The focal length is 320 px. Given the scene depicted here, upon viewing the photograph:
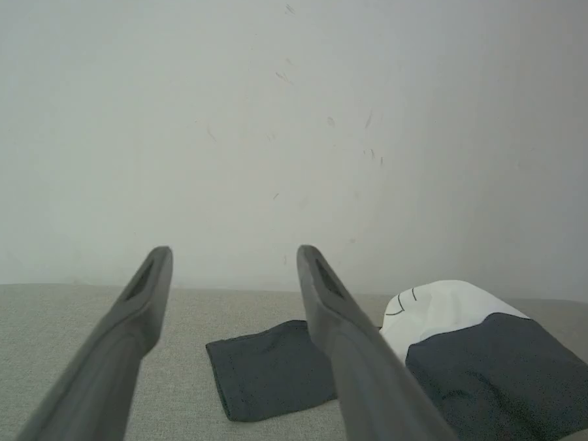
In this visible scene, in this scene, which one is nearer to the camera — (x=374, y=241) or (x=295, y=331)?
(x=295, y=331)

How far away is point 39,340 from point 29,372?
53 mm

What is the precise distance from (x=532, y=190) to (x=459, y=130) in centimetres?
19.1

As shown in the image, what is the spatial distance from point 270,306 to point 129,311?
1.288ft

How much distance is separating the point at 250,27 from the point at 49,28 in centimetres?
30.8

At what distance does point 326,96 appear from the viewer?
531 millimetres

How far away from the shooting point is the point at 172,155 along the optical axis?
52.4 cm

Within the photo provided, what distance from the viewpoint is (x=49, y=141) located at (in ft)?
1.580

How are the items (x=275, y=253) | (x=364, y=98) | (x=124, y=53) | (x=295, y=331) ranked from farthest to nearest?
(x=275, y=253)
(x=364, y=98)
(x=124, y=53)
(x=295, y=331)

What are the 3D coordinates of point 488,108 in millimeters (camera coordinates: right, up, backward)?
(322, 187, -577)

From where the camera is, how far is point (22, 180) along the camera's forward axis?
49.4 centimetres

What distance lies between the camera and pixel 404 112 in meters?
0.559

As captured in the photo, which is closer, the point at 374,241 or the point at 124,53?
the point at 124,53

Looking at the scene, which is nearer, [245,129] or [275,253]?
[245,129]

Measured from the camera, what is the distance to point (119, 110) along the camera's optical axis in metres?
0.486

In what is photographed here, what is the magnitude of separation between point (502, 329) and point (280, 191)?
0.379 m

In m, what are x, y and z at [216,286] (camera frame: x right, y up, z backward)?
(-0.151, -0.130, -0.622)

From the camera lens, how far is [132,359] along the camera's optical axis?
69 mm

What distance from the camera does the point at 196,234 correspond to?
1.904ft

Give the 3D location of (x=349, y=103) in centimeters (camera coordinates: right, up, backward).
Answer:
(8.9, 19.1, -54.0)

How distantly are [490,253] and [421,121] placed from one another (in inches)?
12.00

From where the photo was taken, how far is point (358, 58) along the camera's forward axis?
1.700 ft

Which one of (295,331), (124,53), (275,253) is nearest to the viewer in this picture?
(295,331)
